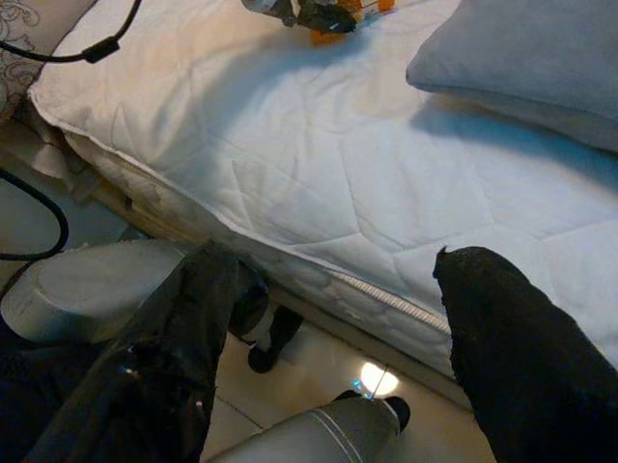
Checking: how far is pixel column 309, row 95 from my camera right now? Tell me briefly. Looks like 14.7 inches.
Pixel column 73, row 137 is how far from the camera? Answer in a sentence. Pixel column 73, row 137 sits about 21.2 inches away.
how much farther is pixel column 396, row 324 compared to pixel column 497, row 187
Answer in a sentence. The gap is 4.6 inches.
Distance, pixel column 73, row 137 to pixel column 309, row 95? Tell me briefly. 14.3 inches
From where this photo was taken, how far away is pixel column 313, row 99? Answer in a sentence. Its depth is about 14.6 inches.
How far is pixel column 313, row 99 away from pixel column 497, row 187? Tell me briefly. Just about 7.2 inches.
